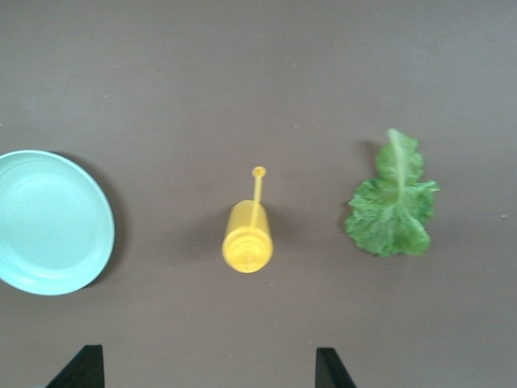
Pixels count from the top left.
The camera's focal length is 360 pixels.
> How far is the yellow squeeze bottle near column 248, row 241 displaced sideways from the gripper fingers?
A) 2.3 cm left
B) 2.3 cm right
B)
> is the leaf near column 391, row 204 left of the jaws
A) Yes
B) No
B)
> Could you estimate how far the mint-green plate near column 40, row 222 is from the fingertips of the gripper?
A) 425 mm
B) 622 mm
A)
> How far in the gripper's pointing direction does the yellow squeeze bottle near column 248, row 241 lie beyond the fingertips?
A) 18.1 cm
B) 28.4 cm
A)
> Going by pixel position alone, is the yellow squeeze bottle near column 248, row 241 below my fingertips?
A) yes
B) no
B)
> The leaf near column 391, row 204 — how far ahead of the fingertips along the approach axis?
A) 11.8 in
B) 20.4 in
A)
